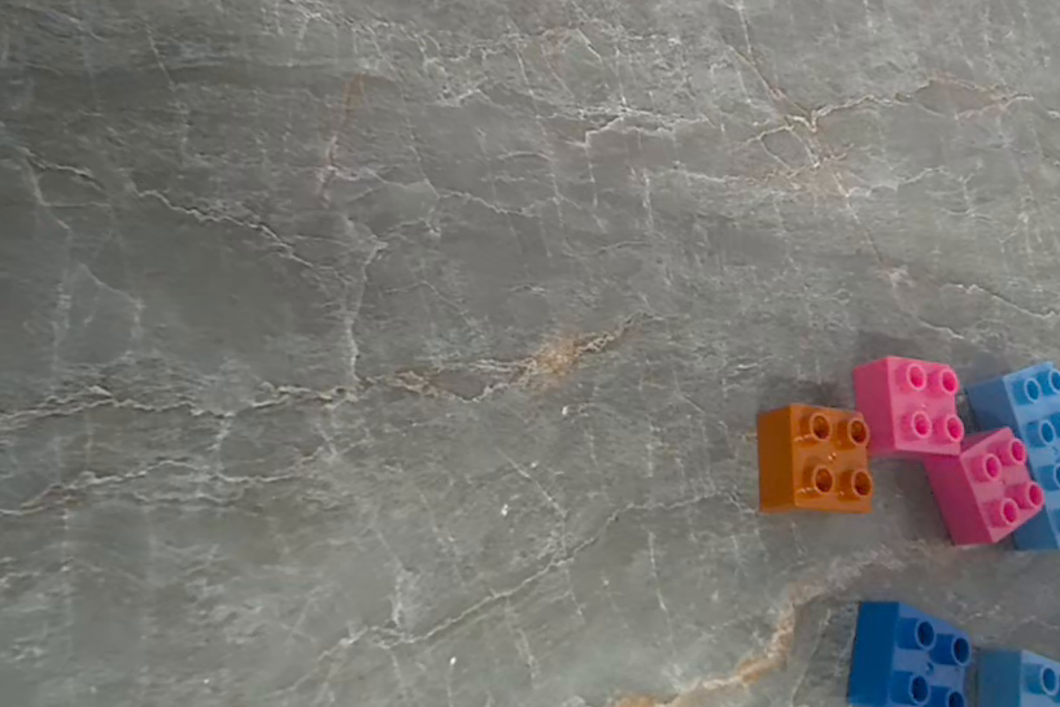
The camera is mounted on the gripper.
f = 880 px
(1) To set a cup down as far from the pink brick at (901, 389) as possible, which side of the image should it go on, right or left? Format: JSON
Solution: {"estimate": "left"}
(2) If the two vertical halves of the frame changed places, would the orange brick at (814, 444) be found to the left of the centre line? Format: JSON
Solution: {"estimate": "yes"}
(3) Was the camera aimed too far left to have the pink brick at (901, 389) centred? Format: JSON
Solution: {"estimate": "yes"}
